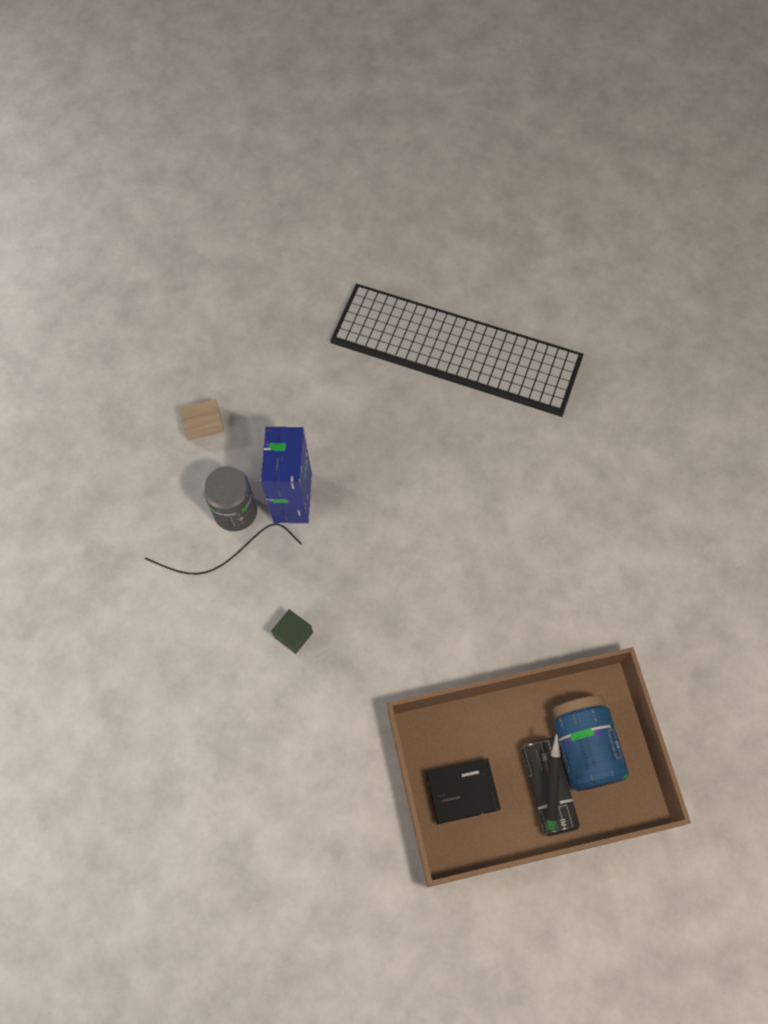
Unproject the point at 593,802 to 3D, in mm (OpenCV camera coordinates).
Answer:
(312, 433, 1456)

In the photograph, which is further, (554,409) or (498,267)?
(498,267)

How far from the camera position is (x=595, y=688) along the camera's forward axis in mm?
1520

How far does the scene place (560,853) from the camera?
53.62 inches

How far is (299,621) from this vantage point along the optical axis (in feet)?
4.99

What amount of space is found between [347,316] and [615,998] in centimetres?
117.2

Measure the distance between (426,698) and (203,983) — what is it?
504mm

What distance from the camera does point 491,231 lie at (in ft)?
6.07

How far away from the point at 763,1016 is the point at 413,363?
1134mm

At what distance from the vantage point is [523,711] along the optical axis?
1508 mm

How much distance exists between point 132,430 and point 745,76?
1420 mm

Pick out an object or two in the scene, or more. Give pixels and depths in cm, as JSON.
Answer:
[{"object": "can", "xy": [540, 782], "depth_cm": 142.2}]

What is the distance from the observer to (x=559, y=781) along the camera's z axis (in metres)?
1.42

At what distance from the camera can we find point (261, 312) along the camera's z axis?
1.79m

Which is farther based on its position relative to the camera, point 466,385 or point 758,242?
point 758,242

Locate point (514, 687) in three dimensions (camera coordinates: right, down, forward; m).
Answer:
(0.203, 0.273, 1.522)

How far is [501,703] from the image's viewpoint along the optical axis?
1.51m
